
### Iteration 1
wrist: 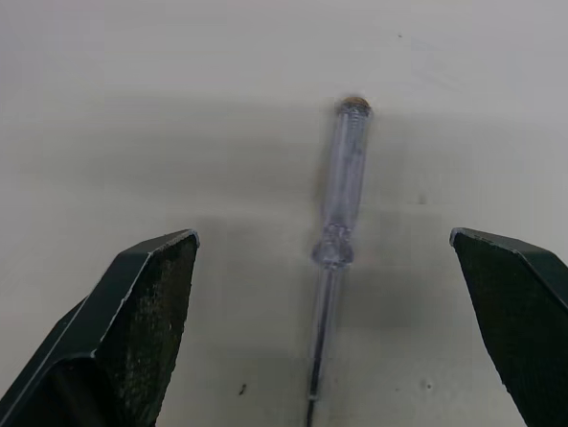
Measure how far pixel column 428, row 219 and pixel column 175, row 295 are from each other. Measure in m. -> Roughly 0.082 m.
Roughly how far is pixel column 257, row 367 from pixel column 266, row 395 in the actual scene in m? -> Estimated: 0.008 m.
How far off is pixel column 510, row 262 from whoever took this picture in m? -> I'd estimate 0.074 m.
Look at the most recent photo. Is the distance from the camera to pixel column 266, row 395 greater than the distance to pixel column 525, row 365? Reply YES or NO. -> YES
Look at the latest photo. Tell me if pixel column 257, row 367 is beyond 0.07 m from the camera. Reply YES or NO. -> YES

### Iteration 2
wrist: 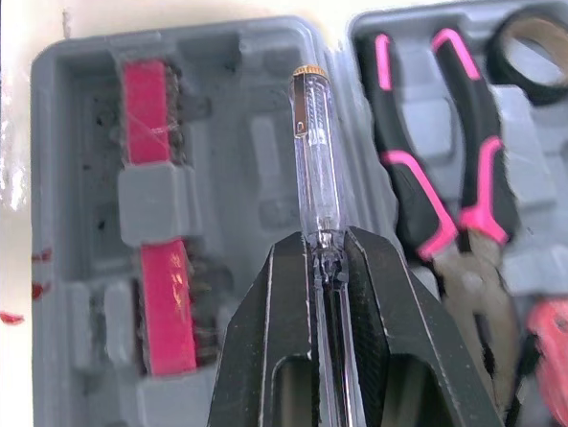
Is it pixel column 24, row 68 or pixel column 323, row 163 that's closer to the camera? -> Pixel column 323, row 163.

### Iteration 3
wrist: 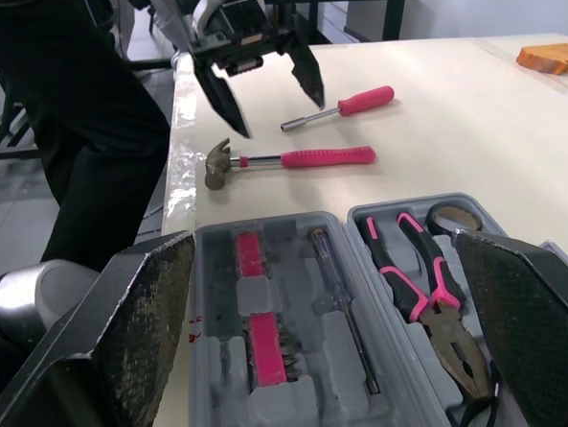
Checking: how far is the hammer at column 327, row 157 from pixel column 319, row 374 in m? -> approx 0.231 m
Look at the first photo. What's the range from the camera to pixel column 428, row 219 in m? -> It's about 0.121 m away.
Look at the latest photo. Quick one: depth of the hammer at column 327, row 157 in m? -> Looks like 0.389 m.
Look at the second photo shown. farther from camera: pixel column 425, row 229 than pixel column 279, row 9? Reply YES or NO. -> NO
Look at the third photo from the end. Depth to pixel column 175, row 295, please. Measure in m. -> About 0.083 m from the camera.
